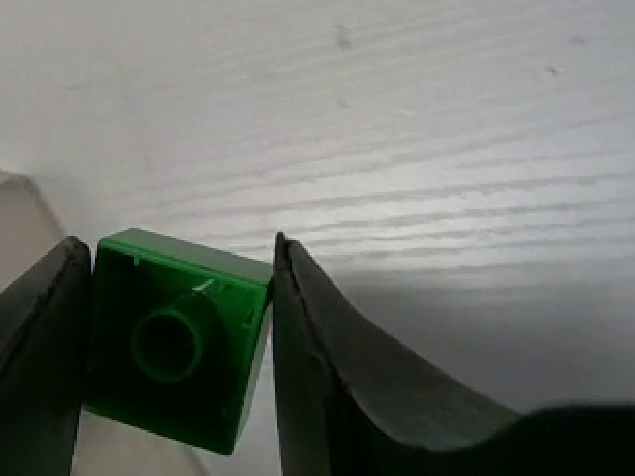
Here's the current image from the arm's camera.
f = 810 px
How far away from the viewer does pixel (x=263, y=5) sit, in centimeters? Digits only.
24.1
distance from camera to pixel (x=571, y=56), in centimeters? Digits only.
22.0
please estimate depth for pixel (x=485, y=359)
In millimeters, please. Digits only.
221
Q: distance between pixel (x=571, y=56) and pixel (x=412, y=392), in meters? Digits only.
0.160
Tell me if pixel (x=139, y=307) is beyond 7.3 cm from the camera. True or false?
True
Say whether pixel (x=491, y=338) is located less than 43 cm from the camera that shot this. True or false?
True
